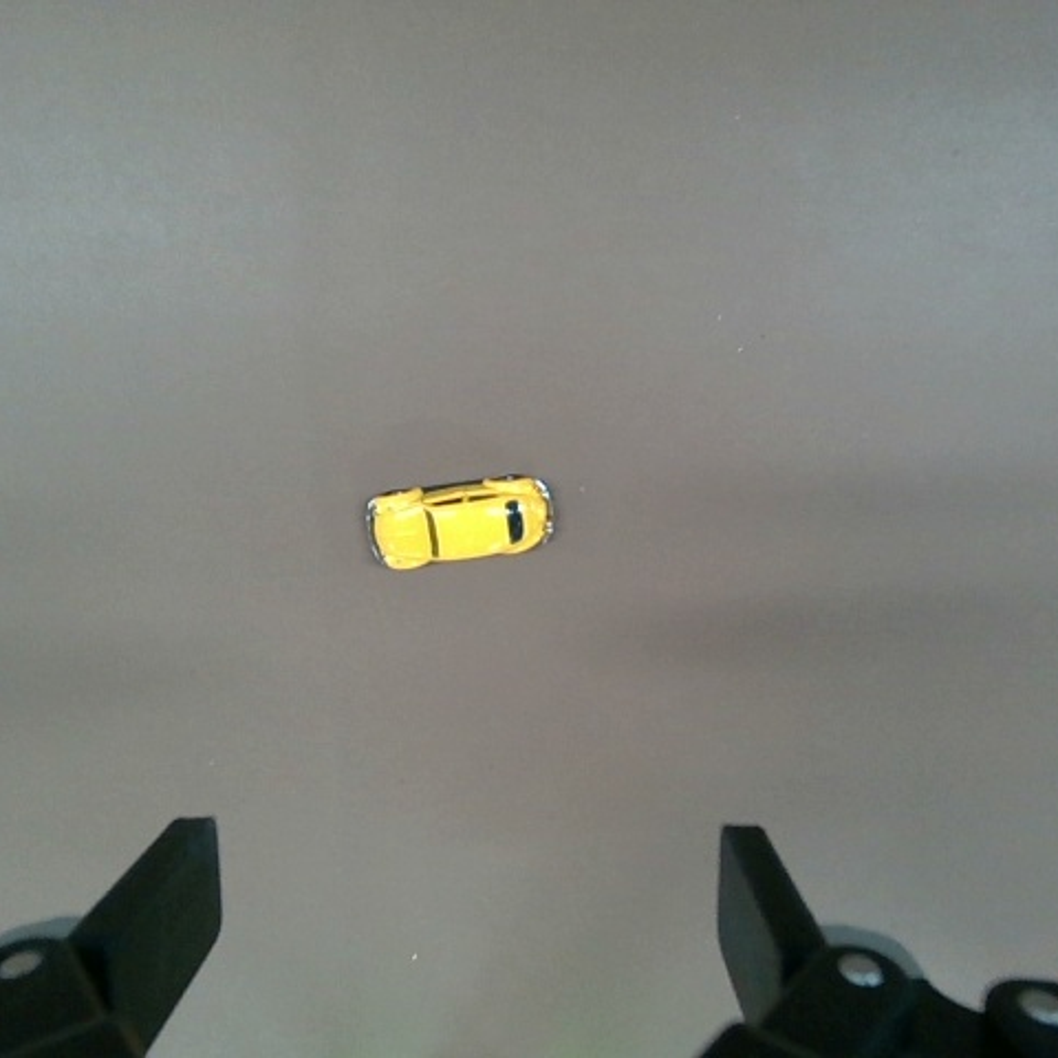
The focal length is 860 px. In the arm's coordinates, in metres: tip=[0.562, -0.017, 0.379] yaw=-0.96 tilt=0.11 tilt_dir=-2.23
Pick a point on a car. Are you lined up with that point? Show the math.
Car: pixel (457, 527)
Where the gripper would land: (488, 505)
Error right in the picture ≈ -0.019 m
Error up in the picture ≈ -0.013 m
Picture right, in the arm's axes = (cos(yaw), sin(yaw)) = (cos(-0.96), sin(-0.96)) = (0.574, -0.819)
Picture up, in the arm's axes = (-sin(yaw), cos(yaw)) = (0.819, 0.574)
Move = error right × picture right + error up × picture up = -0.019 × (0.574, -0.819) + (-0.013) × (0.819, 0.574) = (-0.022, 0.008) m
Goal = tip + move = (0.562, -0.017) + (-0.022, 0.008) = (0.540, -0.009) m
Length of the move = √((-0.022)² + 0.008²) = 0.023 m
Lined up (within 0.02 m)? 0.023 ≥ 0.02, so no
